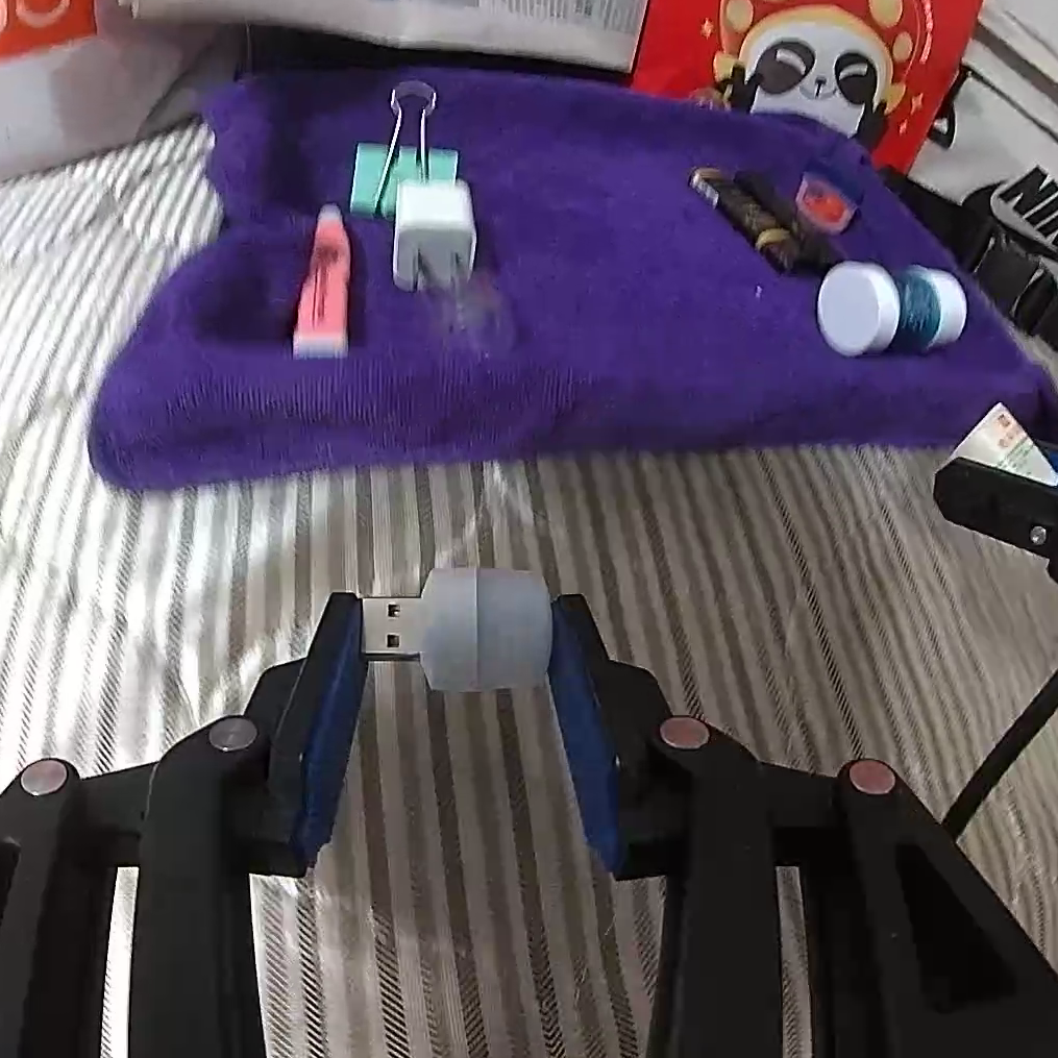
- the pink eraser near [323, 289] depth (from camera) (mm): 192
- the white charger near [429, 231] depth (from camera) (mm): 200
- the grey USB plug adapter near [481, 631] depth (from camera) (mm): 105
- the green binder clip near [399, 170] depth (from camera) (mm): 236
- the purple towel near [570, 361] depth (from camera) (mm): 157
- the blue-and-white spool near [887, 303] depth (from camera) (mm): 202
